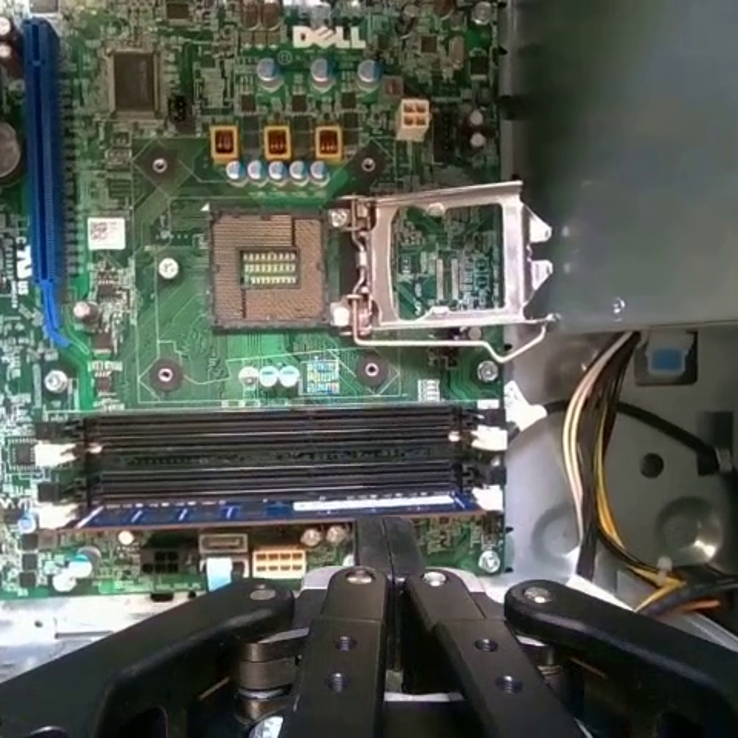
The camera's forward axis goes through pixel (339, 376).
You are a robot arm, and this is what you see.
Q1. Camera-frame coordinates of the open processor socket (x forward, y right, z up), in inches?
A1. 8.6, -1.1, 1.5

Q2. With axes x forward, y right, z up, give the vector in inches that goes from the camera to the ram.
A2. 8.3, -0.8, -1.8

